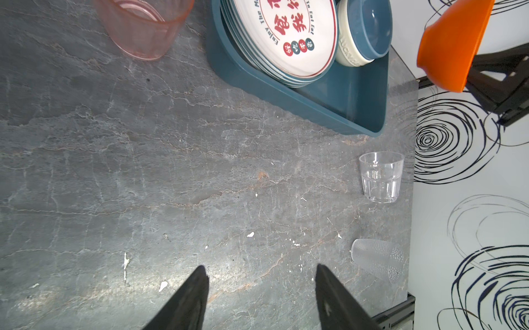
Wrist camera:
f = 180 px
Operator: The frosted tumbler near 379,256 is the target. Which way does the top plate near 291,29 have to move in the image to reach it, right or left?
Robot: right
Operator: Should the teal bin near 342,102 go down or up in the frame in order to reach the top plate near 291,29?
Robot: up
Operator: is the teal bin near 342,102 on the left or right of the robot's hand in this shot?
Robot: right
Operator: On screen, must the top plate near 291,29 move down or up to reach the frosted tumbler near 379,256?
Robot: down
